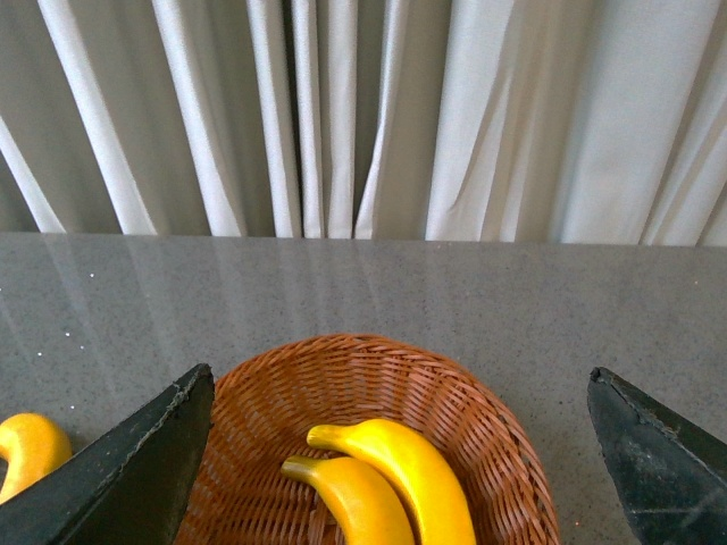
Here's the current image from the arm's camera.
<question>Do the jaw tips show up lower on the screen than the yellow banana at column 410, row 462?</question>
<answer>No</answer>
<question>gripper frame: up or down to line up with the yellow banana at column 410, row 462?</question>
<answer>Down</answer>
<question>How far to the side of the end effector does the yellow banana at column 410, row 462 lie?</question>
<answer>Right: 2.1 cm</answer>
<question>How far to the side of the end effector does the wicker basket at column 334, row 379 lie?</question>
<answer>Left: 3.2 cm</answer>
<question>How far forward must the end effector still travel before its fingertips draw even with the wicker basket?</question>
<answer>19.8 cm</answer>
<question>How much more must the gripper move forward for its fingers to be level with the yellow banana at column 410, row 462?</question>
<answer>11.0 cm</answer>
